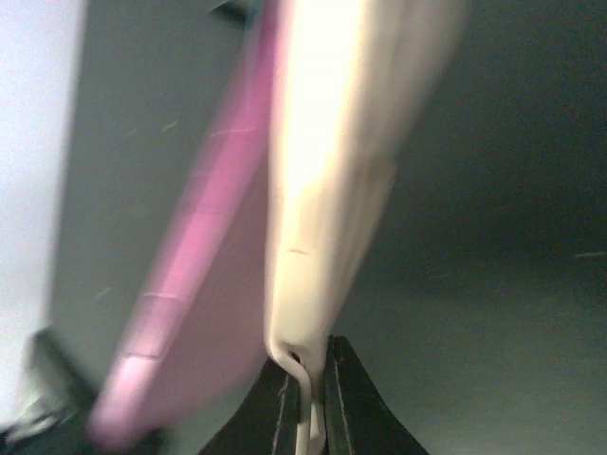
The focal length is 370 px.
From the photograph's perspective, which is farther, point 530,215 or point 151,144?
point 151,144

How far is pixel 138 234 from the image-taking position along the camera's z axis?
1.341ft

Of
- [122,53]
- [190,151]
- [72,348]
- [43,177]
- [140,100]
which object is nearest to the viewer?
[190,151]

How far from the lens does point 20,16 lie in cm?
61.4

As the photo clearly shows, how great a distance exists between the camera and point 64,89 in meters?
0.669

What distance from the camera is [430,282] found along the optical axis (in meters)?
0.180

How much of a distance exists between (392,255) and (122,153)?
392mm

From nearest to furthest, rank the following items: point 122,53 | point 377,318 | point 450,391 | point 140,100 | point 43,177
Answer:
point 450,391 → point 377,318 → point 140,100 → point 122,53 → point 43,177

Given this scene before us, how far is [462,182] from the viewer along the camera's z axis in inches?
6.80

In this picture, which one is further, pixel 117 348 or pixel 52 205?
pixel 52 205

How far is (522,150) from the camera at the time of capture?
0.156 meters

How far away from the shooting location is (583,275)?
0.139 m

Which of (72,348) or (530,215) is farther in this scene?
(72,348)

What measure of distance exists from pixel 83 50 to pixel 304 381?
0.726m

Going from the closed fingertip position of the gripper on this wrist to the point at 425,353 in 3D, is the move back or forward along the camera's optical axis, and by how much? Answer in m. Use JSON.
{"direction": "forward", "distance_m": 0.083}

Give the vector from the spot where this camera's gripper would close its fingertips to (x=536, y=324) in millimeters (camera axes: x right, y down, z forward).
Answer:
(93, 5, 53)

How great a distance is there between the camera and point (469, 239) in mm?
169

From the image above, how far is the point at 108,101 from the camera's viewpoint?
508mm

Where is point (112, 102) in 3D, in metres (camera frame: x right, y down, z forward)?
(-0.254, -0.171, 0.499)

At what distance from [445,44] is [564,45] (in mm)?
52

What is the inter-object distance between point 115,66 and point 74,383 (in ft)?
1.455

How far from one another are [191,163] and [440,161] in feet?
0.773

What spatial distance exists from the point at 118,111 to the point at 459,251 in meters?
0.470

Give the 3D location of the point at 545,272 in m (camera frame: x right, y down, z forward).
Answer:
(0.099, 0.018, 0.147)

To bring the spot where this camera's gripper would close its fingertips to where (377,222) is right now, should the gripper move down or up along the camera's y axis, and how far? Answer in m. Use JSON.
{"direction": "up", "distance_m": 0.037}

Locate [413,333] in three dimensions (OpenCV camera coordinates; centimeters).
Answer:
(5.7, 5.2, 18.3)

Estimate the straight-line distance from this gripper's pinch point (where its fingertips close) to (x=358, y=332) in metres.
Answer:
0.117
